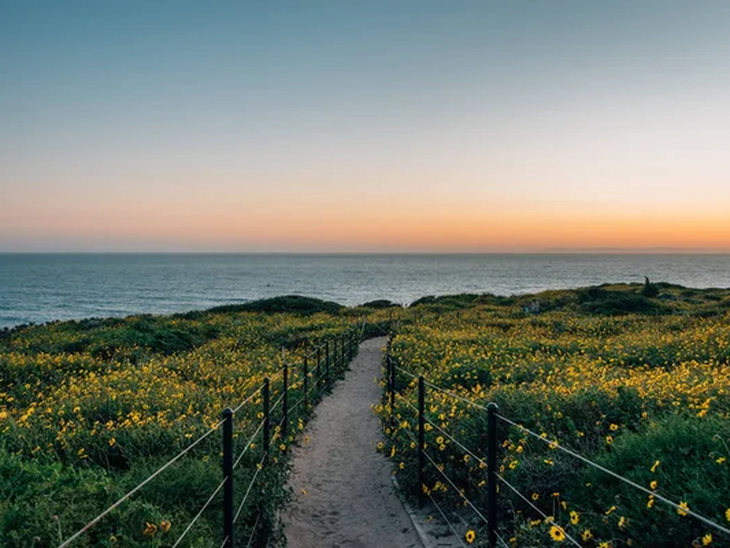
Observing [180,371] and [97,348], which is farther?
[97,348]

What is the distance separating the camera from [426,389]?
12.0m

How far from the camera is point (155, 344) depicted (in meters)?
22.6

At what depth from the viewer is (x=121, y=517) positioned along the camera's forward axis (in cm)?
460

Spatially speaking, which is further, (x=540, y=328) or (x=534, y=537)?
(x=540, y=328)

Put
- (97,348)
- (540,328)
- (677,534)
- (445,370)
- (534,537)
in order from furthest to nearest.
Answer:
(540,328)
(97,348)
(445,370)
(534,537)
(677,534)

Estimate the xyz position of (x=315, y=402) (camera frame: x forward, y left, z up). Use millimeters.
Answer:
(13811, 1253, -3256)

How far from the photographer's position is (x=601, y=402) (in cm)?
793

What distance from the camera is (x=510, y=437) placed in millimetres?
7645

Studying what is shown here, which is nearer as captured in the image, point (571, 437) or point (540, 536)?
point (540, 536)

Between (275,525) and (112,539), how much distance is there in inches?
108

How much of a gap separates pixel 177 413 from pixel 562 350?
1241 centimetres

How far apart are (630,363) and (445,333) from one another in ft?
32.2

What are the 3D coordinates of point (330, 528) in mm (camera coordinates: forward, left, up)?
(7152, 451, -3342)

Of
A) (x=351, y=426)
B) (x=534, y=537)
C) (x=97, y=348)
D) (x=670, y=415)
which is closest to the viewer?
(x=534, y=537)

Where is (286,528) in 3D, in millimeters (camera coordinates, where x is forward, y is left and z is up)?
(6902, 991, -3227)

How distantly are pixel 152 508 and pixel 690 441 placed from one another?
524cm

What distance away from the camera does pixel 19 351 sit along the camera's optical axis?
21.2 meters

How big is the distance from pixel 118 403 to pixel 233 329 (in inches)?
727

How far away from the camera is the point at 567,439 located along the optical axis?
7.10 meters

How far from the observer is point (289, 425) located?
10.7 meters

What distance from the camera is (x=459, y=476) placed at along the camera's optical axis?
7.30 meters

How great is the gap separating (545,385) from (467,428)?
9.57ft
